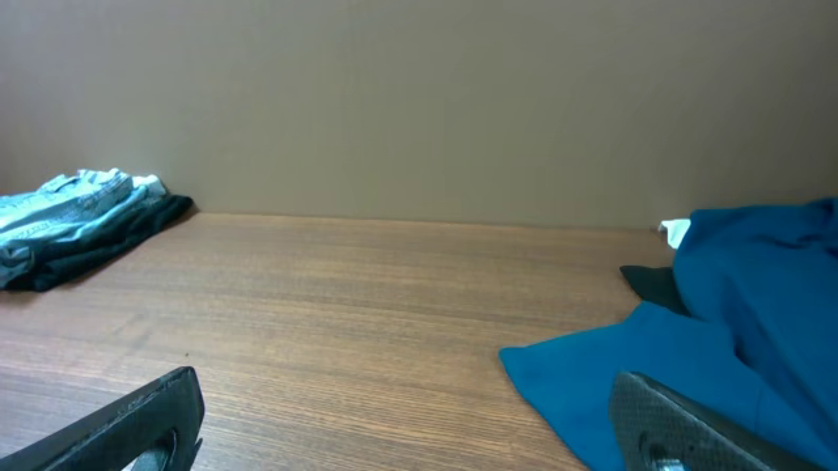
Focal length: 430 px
Approach-axis distance from fingertips to the blue cloth at (673, 347), please. Approx. 22.0cm.
The blue cloth at (673, 347) left of the gripper? Write 1 for yes and 0 for no. 0
